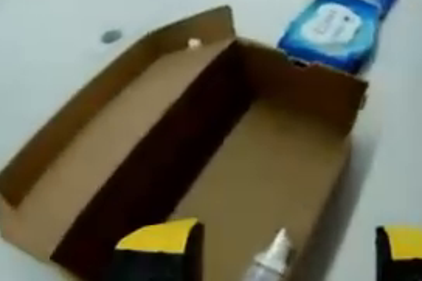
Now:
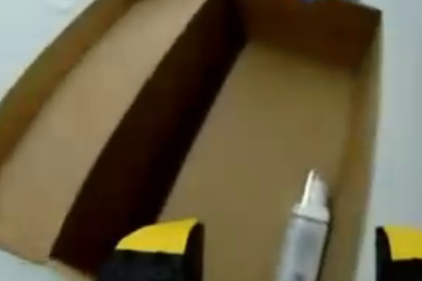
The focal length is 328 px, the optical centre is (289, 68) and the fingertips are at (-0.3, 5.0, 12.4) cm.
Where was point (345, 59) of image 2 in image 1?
[335, 123]
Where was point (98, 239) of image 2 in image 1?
[96, 255]
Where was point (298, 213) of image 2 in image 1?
[261, 262]
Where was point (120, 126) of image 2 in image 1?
[119, 168]
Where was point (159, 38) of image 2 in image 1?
[166, 95]
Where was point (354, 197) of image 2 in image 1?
[319, 253]
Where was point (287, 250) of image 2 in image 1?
out of view
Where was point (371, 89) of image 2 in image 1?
[352, 156]
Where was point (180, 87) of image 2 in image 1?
[179, 140]
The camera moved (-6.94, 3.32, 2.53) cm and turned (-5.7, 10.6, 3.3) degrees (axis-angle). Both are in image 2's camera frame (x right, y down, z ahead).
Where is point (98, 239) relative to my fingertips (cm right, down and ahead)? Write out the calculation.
Match in image 1: (96, 255)
Lens distortion: too large to triangulate
Depth by eye ≈ 15.9 cm
Right of the camera ≈ -11.9 cm
Down from the camera ≈ 10.7 cm
Offset = (right, down, depth) - fingertips = (-11.9, 10.7, 15.9) - (-0.3, 5.0, 12.4) = (-11.6, 5.7, 3.5) cm
If I closed now, would that point be between the fingertips? no
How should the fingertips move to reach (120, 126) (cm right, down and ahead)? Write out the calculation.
Match in image 1: (119, 168)
Lens distortion: too large to triangulate
Depth by eye ≈ 18.4 cm
Right of the camera ≈ -10.6 cm
Down from the camera ≈ 3.6 cm
Offset = (right, down, depth) - fingertips = (-10.6, 3.6, 18.4) - (-0.3, 5.0, 12.4) = (-10.3, -1.4, 6.0) cm
If I closed now, would that point be between the fingertips? no
